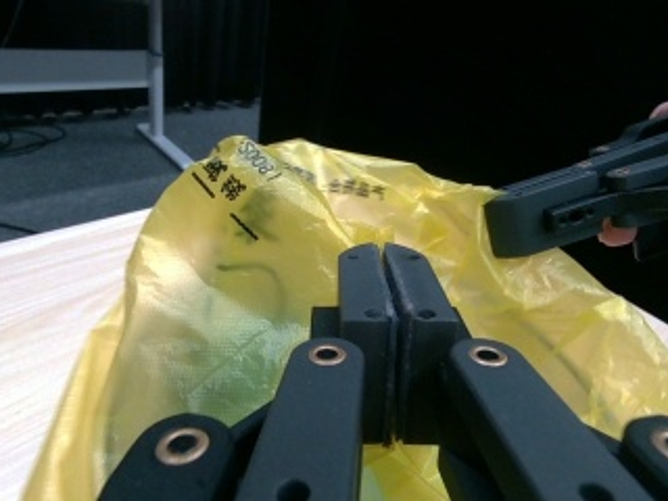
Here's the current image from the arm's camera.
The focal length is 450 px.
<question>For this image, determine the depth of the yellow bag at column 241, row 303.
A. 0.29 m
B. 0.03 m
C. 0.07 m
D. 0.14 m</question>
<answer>D. 0.14 m</answer>
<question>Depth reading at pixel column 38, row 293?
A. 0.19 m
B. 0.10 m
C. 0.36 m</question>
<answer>C. 0.36 m</answer>
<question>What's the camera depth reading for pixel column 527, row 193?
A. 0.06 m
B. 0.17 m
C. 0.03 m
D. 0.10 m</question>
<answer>B. 0.17 m</answer>
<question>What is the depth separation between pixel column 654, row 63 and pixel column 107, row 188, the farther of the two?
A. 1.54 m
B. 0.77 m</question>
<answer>B. 0.77 m</answer>
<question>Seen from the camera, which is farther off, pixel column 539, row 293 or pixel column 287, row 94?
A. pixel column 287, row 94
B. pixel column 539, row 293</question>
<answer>A. pixel column 287, row 94</answer>
